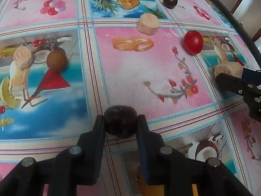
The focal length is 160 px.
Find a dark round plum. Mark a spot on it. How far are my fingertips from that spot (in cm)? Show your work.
Where the fingertips would meet: at (119, 120), depth ≈ 13.1 cm
Dark round plum: at (120, 120), depth ≈ 10.9 cm
Forward = object depth - fingertip depth = 10.9 - 13.1 = -2.2 cm
Right of the fingertips ≈ 0.1 cm
Down from the fingertips ≈ -0.5 cm
Total distance = sqrt(forward^2 + right^2 + down^2) = sqrt((-2.2)^2 + 0.1^2 + (-0.5)^2) = 2.3 cm
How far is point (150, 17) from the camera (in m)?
0.20
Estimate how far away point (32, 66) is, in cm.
15.4
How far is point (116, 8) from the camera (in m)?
0.23
